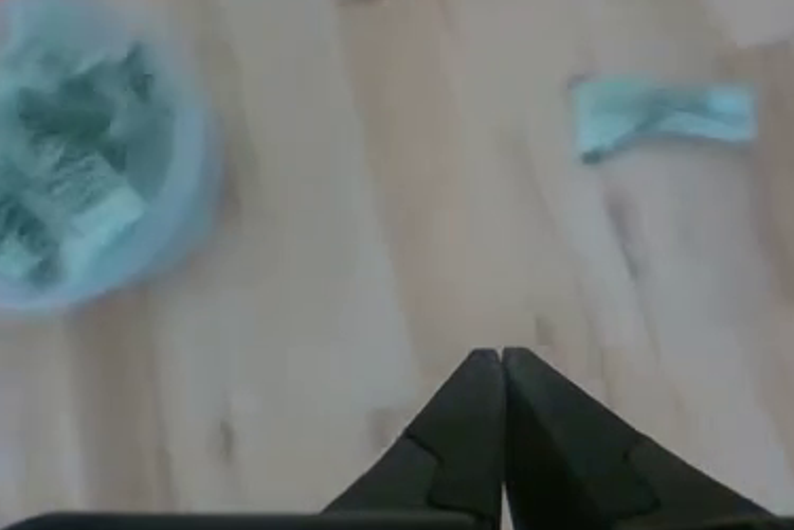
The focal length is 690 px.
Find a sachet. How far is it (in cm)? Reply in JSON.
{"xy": [663, 115], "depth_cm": 23.0}
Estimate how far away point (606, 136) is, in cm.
23.5
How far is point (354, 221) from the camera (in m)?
0.250
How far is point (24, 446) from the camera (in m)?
0.257
